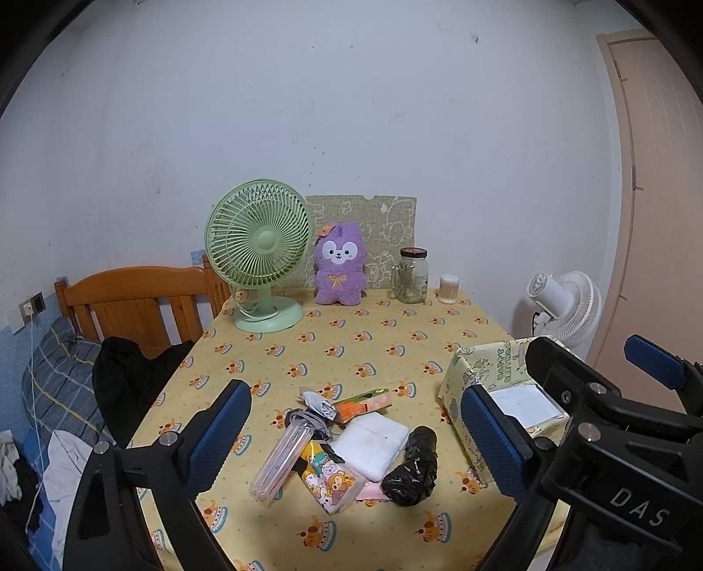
Prompt: What's the range from the camera to the surface at x=268, y=475? Answer in cm. Tell me briefly.
Response: The camera is 23.6 cm from the surface at x=268, y=475.

Prompt: Depth-wise, which is further back, the surface at x=335, y=458 or the surface at x=349, y=99? Tell me briefly.
Response: the surface at x=349, y=99

Prompt: Find the distance between the surface at x=542, y=140 and the surface at x=268, y=475. Answer in cm. Tell me briefly.
Response: Approximately 114.6 cm.

Prompt: Any idea how far the surface at x=313, y=382 is from the surface at x=335, y=458? Answer in cm. Tell me briefly.
Response: 18.3 cm

Prompt: How far away does the surface at x=313, y=382 sit from the point where this was shot? Answer in cm. Tell me briefly.
Response: About 42.4 cm.

Prompt: Camera distance of the surface at x=542, y=140? Answer in cm. Tell me briefly.
Response: I'd estimate 64.4 cm.

Prompt: The surface at x=379, y=205 vs the surface at x=520, y=295: is the first one farther from the camera? (yes/no)
Response: No.

